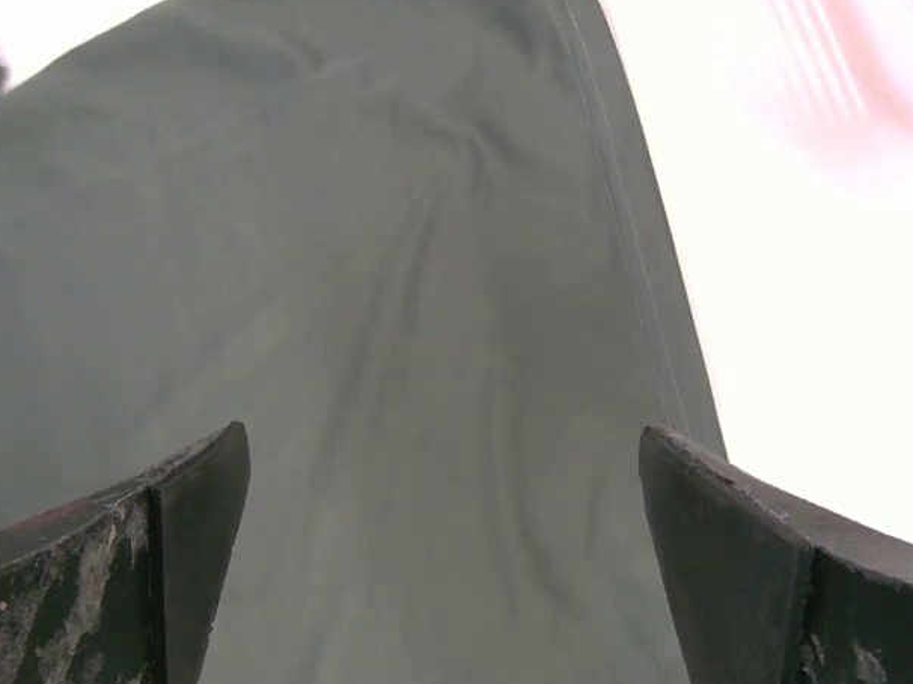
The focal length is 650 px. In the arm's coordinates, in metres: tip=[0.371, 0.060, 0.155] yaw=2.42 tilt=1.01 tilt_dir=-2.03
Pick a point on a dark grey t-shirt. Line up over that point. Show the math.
Dark grey t-shirt: pixel (297, 223)
Spot straight below the gripper: (571, 422)
Error right in the image ≈ -0.136 m
Error up in the image ≈ 0.097 m
Image right, in the arm's axes = (cos(yaw), sin(yaw)) = (cos(2.42), sin(2.42)) = (-0.751, 0.661)
Image up, in the arm's axes = (-sin(yaw), cos(yaw)) = (-0.661, -0.751)
Move = error right × image right + error up × image up = -0.136 × (-0.751, 0.661) + 0.097 × (-0.661, -0.751) = (0.038, -0.163) m
Goal = tip + move = (0.371, 0.060) + (0.038, -0.163) = (0.409, -0.103) m
Distance to move = √(0.038² + (-0.163)²) = 0.167 m
Already lined up (within 0.02 m)? 0.167 ≥ 0.02, so no
